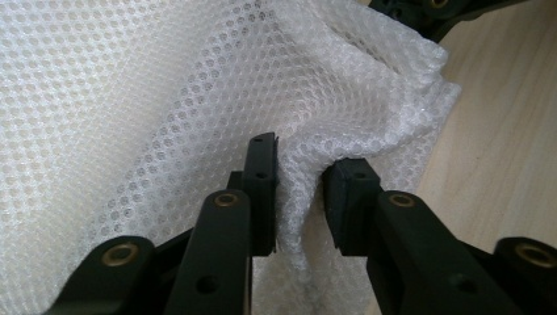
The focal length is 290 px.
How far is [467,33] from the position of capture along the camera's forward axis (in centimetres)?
13.4

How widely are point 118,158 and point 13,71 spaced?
0.051 metres

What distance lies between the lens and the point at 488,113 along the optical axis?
124mm

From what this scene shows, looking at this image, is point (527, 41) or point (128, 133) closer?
point (128, 133)

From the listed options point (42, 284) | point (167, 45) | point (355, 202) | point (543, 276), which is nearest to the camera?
point (543, 276)

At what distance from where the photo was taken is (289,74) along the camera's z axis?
3.97 inches

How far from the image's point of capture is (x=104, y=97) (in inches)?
4.26

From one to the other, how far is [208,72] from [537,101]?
0.142 m

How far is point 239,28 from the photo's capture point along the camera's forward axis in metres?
0.101

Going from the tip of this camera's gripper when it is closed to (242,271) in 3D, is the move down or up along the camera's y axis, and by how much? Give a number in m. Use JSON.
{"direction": "down", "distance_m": 0.018}

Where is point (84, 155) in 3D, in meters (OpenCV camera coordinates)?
(-0.072, -0.001, 0.106)

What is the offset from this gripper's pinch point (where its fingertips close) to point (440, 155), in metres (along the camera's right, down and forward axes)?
(0.058, -0.003, 0.008)

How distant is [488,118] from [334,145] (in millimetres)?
89

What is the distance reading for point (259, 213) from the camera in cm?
7.2

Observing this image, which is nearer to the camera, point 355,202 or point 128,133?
point 355,202

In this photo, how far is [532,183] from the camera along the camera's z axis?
116 millimetres

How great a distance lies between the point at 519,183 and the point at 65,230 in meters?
0.175

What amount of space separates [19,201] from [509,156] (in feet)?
0.626

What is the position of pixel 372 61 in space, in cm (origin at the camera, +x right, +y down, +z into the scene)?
(2.8, -2.9, 8.6)

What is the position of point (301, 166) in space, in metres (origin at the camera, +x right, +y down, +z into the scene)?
(0.007, 0.002, 0.082)

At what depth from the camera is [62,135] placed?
0.348 ft

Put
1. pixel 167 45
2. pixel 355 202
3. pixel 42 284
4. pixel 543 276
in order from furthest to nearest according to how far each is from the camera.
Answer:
pixel 167 45, pixel 42 284, pixel 355 202, pixel 543 276

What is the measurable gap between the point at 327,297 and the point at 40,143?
116 mm

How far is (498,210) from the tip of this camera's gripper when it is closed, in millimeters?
81

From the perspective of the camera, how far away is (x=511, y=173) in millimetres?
117

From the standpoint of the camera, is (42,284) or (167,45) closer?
(42,284)

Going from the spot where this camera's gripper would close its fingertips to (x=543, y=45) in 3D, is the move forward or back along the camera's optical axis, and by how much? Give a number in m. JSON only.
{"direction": "forward", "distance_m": 0.021}
